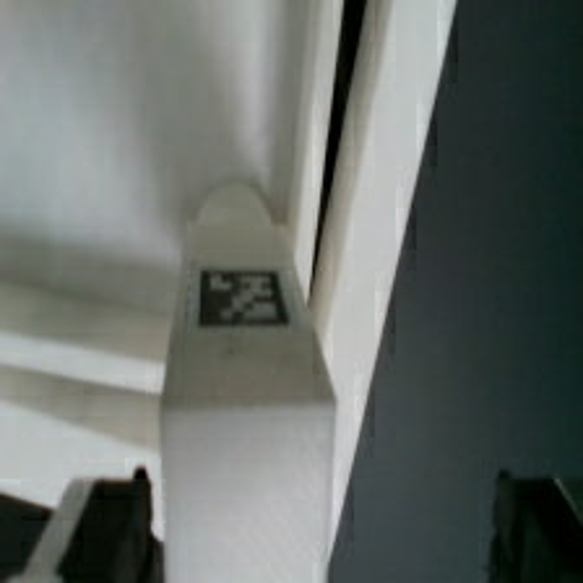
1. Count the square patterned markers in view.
One
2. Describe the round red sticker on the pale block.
It's a square black-and-white marker, not round or red.
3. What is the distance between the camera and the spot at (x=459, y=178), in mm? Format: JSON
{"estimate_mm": 178}
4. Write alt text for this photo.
A pale block-shaped object bearing a small patterned tag stands beside white panels, with a dark grey area to the right.
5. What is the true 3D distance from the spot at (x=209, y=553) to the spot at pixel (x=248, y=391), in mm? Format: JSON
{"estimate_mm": 18}
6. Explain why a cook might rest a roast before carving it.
Resting lets the juices settle back into the meat, so less runs out when it's sliced.
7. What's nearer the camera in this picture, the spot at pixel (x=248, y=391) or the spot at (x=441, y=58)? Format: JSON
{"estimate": "spot at pixel (x=248, y=391)"}
